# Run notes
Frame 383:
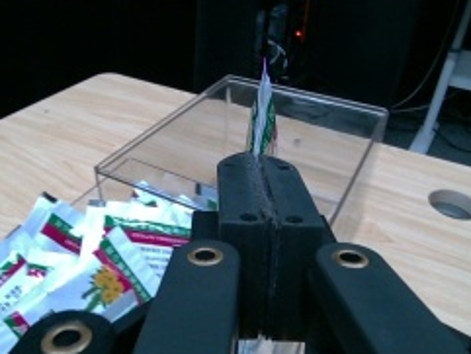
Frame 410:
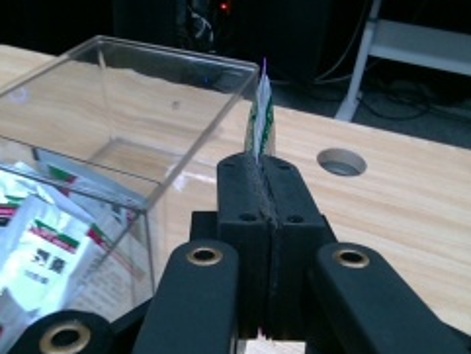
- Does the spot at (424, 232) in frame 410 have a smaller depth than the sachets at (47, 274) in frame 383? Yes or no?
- No
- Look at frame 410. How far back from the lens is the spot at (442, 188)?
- ~416 mm
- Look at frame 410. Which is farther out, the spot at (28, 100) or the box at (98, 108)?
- The box at (98, 108)
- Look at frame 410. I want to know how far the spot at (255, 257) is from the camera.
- ~82 mm
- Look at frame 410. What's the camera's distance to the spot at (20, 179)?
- ~232 mm
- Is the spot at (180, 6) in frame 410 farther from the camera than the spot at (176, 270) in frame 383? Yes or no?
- Yes
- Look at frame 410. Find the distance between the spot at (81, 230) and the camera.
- ~223 mm
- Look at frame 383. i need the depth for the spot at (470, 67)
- ~1661 mm
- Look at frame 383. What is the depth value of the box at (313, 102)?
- ~382 mm
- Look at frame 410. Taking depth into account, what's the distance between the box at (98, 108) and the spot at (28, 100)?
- ~95 mm
